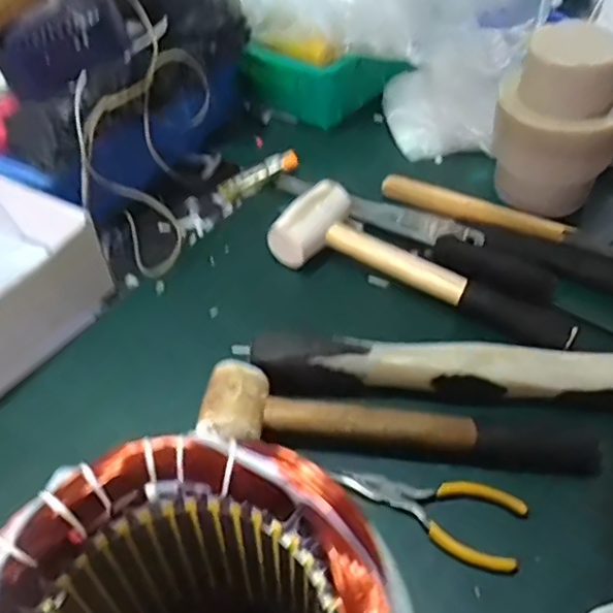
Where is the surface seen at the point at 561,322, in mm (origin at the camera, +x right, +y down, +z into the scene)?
(204, 13, 498)

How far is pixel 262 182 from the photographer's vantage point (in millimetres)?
639

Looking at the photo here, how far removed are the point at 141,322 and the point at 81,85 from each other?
0.22 meters

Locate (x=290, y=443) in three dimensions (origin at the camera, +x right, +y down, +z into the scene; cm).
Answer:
(-1.1, 9.3, 42.2)

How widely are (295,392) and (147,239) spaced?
0.24 metres

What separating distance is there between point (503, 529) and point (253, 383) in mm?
183

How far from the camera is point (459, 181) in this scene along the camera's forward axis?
67.4cm

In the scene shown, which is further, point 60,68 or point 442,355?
point 60,68

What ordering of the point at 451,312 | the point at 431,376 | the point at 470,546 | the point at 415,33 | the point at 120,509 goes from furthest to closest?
the point at 415,33, the point at 451,312, the point at 431,376, the point at 470,546, the point at 120,509

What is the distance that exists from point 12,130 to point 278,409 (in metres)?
0.37

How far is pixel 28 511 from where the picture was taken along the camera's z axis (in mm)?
214

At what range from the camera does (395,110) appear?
698mm

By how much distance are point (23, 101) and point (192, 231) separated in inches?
7.48

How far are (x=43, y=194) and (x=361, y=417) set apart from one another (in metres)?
0.33

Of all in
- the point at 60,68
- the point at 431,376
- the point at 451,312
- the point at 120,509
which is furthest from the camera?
the point at 60,68

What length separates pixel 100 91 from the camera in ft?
1.78

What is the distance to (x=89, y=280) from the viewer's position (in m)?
0.52

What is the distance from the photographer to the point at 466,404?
450mm

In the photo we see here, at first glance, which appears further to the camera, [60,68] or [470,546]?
[60,68]

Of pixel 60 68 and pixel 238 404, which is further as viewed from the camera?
pixel 60 68

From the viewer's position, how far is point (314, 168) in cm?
72.9

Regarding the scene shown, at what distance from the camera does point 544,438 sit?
16.21 inches

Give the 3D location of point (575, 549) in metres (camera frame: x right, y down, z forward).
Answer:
(0.161, 0.146, 0.374)
